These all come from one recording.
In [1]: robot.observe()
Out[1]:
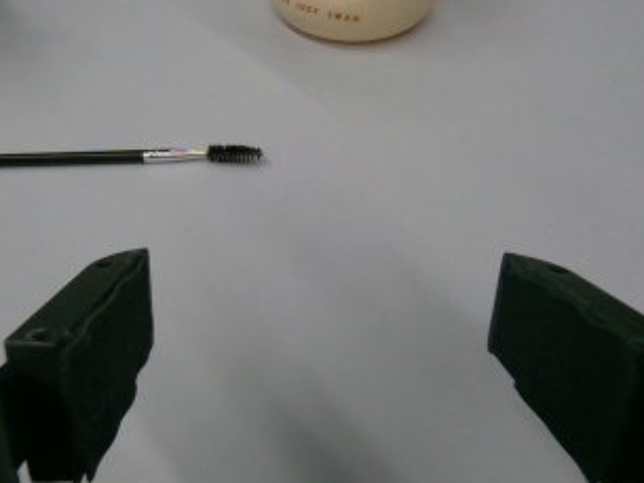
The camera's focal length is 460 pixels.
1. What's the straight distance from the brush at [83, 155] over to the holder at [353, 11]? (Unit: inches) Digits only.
6.3
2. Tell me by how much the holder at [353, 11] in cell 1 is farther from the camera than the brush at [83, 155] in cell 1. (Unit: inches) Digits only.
1.5
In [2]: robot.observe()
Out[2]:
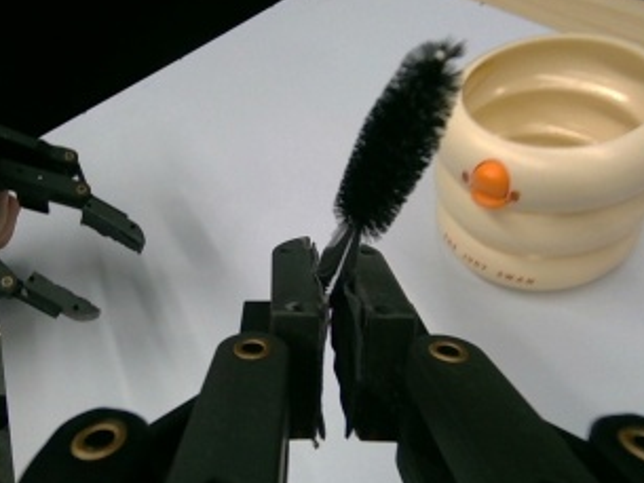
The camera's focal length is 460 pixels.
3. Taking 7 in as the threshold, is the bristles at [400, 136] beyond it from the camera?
no
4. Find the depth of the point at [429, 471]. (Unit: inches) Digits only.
2.5
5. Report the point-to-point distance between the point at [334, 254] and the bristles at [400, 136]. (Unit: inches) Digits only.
1.1
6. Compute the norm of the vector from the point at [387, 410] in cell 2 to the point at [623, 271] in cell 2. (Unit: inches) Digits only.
9.1
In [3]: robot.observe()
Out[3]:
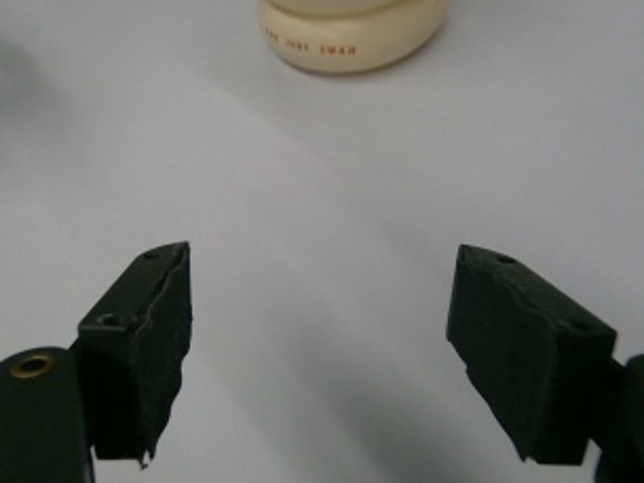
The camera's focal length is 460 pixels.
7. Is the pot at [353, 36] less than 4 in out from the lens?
no
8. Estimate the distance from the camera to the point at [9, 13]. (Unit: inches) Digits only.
13.5
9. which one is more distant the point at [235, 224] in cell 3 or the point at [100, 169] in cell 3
point at [100, 169] in cell 3
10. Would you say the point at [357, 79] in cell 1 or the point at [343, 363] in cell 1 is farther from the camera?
point at [357, 79] in cell 1
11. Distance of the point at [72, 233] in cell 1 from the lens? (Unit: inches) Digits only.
7.4
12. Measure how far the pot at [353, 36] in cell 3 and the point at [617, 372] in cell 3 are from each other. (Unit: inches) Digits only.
7.5
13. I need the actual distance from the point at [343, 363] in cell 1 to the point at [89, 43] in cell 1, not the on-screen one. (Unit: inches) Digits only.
9.8
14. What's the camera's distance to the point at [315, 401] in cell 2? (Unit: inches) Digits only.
3.2
